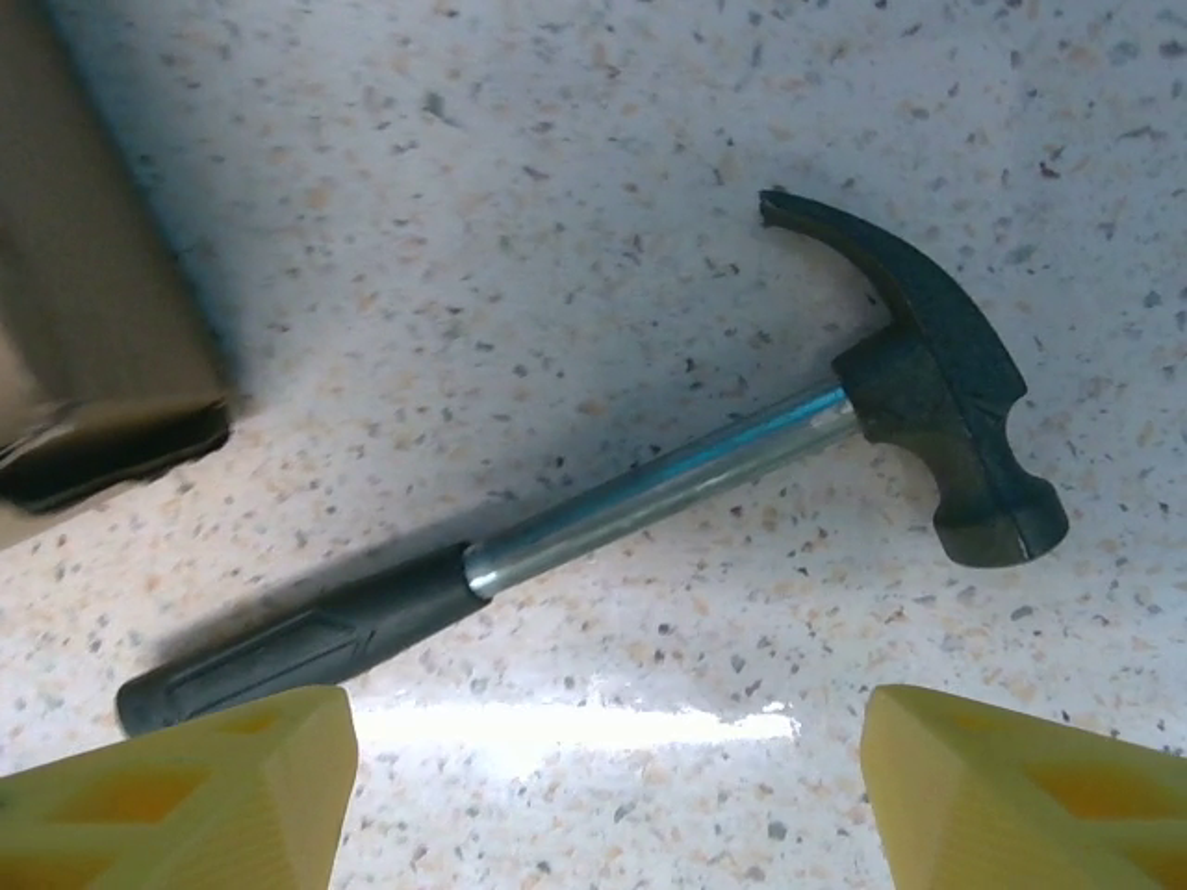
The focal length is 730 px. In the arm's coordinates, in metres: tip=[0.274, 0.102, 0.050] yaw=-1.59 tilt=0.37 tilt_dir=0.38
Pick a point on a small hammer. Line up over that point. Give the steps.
Small hammer: at (612, 490)
Going straight down, the gripper lands at: (637, 618)
Offset right in the image ≈ -0.003 m
Offset up in the image ≈ 0.025 m
Image right, in the arm's axes = (cos(yaw), sin(yaw)) = (cos(-1.59), sin(-1.59)) = (-0.019, -1.000)
Image up, in the arm's axes = (-sin(yaw), cos(yaw)) = (1.000, -0.019)
Move = offset right × image right + offset up × image up = -0.003 × (-0.019, -1.000) + 0.025 × (1.000, -0.019) = (0.025, 0.003) m
Goal = tip + move = (0.274, 0.102) + (0.025, 0.003) = (0.299, 0.105) m
Length of the move = √(0.025² + 0.003²) = 0.025 m
Lined up before the move (within 0.02 m)? 0.025 ≥ 0.02, so no
